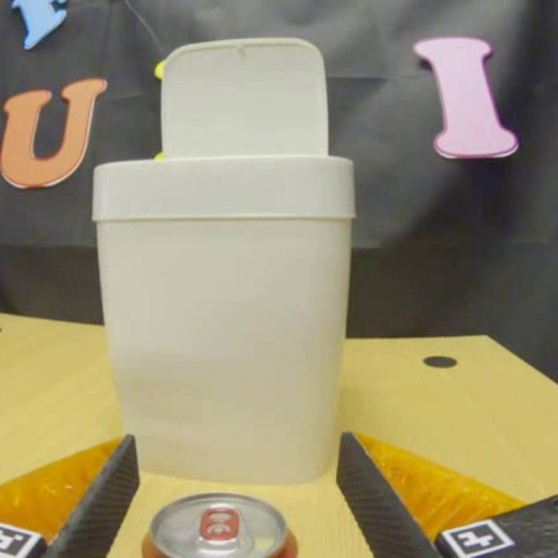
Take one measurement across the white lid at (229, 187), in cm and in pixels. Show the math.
Actual size: about 18.9 cm
Edges: (93, 189), (352, 186)
Size in pixels = sqrt((352 - 93)^2 + (189 - 186)^2) = 259 px
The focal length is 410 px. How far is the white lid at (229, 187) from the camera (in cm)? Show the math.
Distance = focal length * actual size / size in pixels = 410 * 18.9 / 259 = 29.9 cm
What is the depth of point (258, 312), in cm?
28.8
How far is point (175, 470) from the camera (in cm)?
31.7
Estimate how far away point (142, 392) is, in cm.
30.9
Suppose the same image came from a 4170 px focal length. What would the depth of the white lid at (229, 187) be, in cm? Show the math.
Distance = focal length * actual size / size in pixels = 4170 * 18.9 / 259 = 304.3 cm
